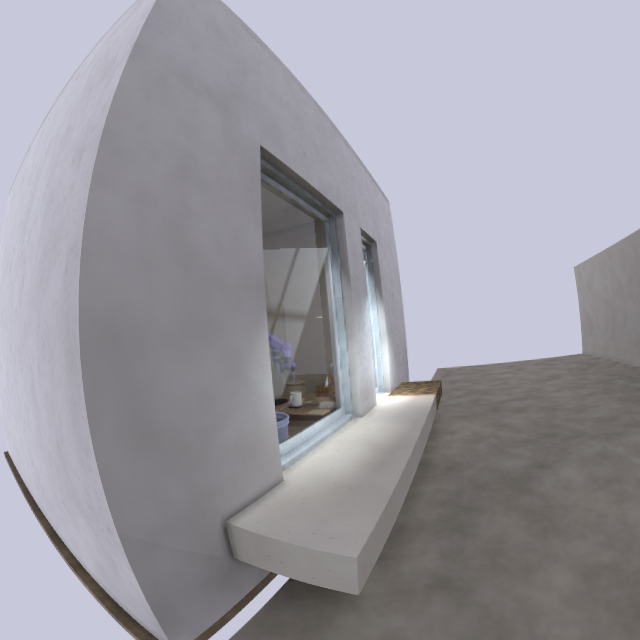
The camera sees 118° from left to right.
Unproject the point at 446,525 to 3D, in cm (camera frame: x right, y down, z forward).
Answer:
(57.6, 93.6, 111.8)

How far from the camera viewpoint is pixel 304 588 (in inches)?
32.61

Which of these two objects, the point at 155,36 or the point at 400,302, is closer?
the point at 155,36

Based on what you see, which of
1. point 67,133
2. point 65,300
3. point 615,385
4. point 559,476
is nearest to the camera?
point 65,300

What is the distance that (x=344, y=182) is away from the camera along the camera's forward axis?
216.3 cm

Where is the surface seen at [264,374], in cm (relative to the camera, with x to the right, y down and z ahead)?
(-19.8, 19.5, 108.7)

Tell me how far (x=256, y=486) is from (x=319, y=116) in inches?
87.56

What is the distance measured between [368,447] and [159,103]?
1.621 m

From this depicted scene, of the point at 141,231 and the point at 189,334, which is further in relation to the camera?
the point at 189,334

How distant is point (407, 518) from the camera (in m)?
1.245

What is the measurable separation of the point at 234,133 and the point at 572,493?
7.415 ft

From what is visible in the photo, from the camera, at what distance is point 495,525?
101.2 centimetres

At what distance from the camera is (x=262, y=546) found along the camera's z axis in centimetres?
72.4

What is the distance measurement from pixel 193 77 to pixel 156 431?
45.34 inches

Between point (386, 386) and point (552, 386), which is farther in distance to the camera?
point (552, 386)

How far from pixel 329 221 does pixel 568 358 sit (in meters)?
5.888

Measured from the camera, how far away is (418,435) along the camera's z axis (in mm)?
1472

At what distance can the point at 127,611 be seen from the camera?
1.845 ft

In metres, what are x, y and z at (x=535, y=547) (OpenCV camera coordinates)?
(0.846, 0.893, 0.775)

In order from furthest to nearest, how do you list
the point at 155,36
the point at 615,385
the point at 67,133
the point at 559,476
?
the point at 615,385
the point at 559,476
the point at 67,133
the point at 155,36

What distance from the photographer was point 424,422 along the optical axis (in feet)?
5.516

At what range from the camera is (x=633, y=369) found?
276.8 centimetres

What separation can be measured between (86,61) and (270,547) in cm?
230.5
